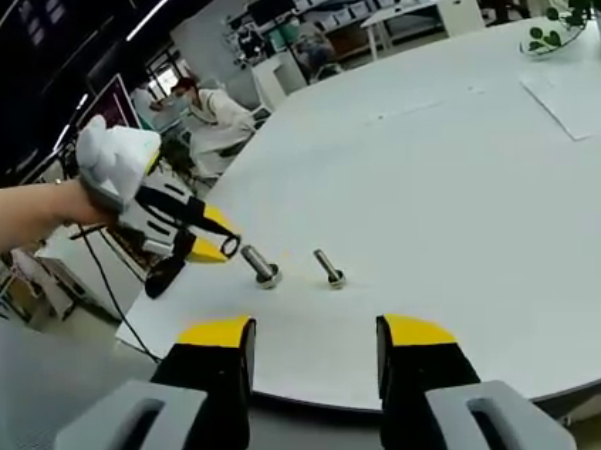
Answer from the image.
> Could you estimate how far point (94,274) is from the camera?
around 1.69 m
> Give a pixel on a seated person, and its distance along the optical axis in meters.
(205,107), 2.36 m
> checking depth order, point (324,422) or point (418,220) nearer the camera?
point (324,422)
